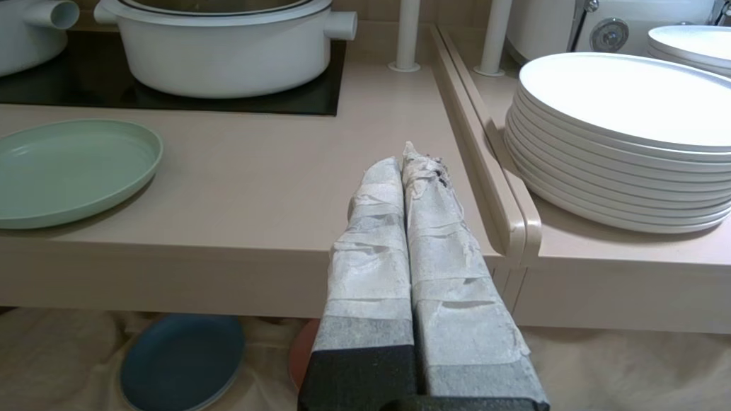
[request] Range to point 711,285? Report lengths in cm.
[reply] 41.7
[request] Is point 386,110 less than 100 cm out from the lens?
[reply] Yes
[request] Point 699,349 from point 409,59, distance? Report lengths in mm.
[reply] 604
